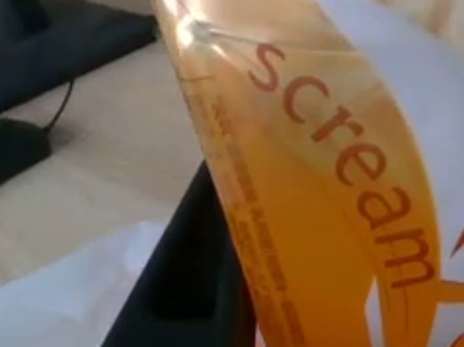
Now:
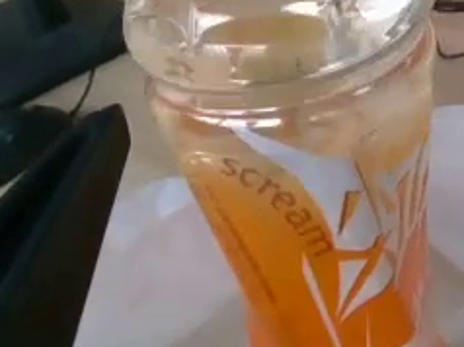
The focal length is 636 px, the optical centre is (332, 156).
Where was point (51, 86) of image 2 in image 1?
[24, 99]
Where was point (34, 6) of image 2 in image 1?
[11, 8]
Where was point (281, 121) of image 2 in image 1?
moved
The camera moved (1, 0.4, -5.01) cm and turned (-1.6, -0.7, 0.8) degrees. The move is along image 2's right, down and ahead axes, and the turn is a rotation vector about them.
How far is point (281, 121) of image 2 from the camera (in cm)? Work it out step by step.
In image 1: it moved, so can't triangulate
Estimated depth ≈ 9.9 cm
